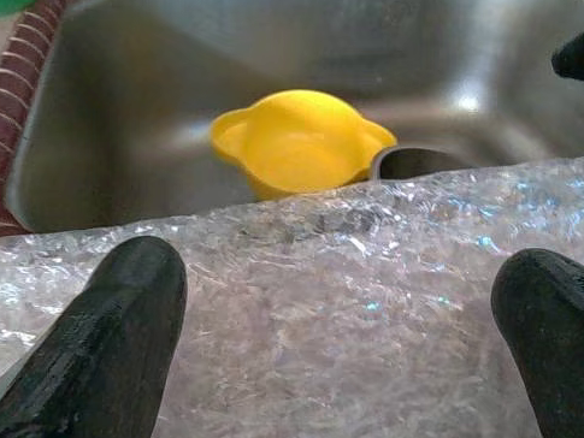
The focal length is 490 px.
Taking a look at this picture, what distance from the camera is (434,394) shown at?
0.315 feet

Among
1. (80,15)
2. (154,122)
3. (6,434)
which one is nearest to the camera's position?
(6,434)

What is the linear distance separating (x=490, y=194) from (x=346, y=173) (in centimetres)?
26.5

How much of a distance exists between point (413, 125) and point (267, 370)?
427 mm

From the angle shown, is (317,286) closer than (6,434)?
No

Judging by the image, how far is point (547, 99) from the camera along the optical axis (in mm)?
423

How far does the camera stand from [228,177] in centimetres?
43.2

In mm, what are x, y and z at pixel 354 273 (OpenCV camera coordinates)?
(15, 13, 114)

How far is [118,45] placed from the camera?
0.381 meters

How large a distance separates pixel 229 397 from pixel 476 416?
48 mm

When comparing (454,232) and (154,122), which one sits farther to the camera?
(154,122)

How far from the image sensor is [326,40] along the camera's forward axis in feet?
1.450

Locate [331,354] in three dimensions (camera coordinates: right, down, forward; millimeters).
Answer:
(8, 29, 103)

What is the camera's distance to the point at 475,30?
445 mm

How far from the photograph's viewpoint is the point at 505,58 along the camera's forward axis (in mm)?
446

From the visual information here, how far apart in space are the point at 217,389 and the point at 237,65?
0.381m

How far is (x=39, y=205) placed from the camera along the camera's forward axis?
212 mm

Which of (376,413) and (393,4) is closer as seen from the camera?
(376,413)

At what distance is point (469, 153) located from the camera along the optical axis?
1.526ft

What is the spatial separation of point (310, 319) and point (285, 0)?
36.5 cm

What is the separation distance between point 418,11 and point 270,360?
16.26 inches

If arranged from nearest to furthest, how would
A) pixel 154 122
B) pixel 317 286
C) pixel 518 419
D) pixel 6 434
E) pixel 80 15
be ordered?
pixel 6 434
pixel 518 419
pixel 317 286
pixel 80 15
pixel 154 122

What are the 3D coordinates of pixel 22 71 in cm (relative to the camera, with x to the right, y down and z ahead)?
(-13.5, -7.4, 25.2)
